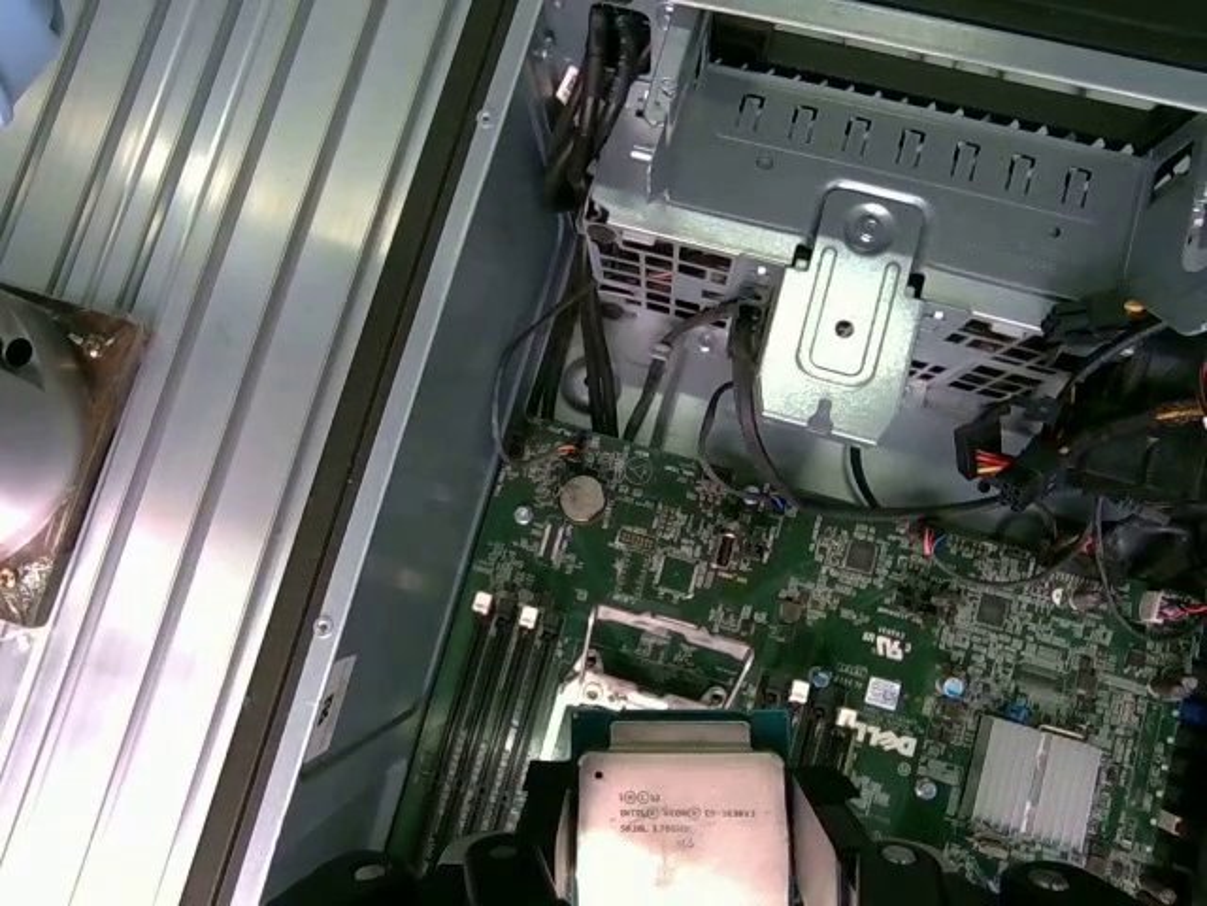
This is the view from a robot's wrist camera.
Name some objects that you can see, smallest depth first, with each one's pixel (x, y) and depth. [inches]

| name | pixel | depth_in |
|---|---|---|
| metal drive bracket | [677, 31] | 8.1 |
| black cable bundle | [615, 53] | 9.2 |
| black cable bundle | [1141, 331] | 9.2 |
| metal drive bracket | [842, 333] | 9.9 |
| silver heat sink | [1025, 782] | 11.8 |
| green motherboard | [987, 731] | 11.9 |
| black RAM slot | [544, 657] | 12.6 |
| black RAM slot | [464, 725] | 12.7 |
| black cable bundle | [600, 376] | 13.7 |
| black cable bundle | [545, 391] | 13.9 |

